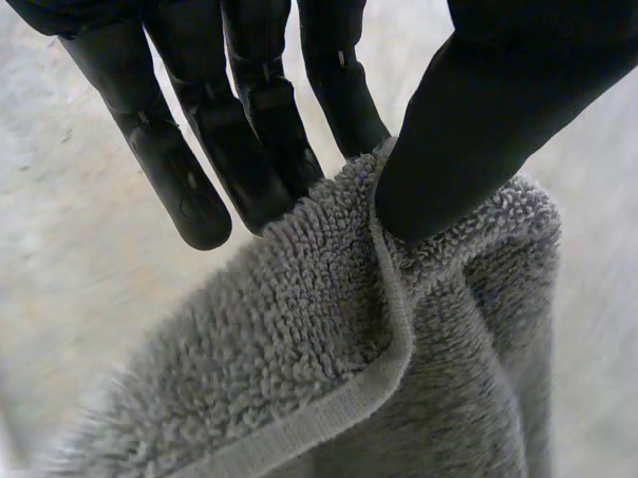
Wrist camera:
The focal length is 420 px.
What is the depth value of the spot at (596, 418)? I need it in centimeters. approx. 49.0 cm
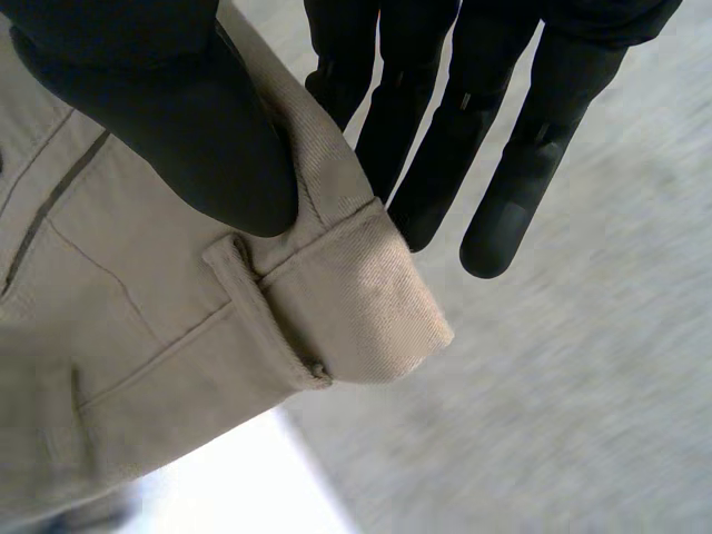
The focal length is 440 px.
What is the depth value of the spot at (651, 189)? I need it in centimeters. approx. 53.3 cm
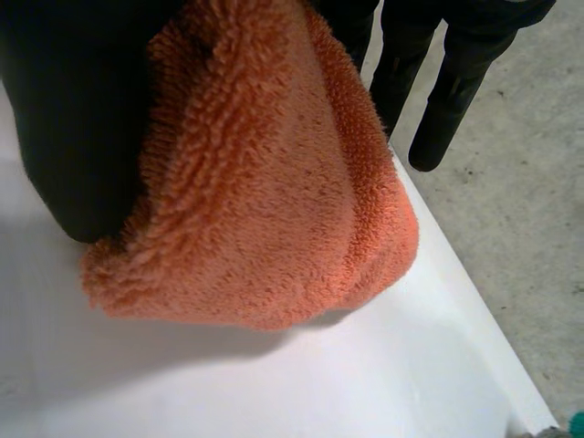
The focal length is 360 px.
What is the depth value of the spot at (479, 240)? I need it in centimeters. approx. 51.7 cm
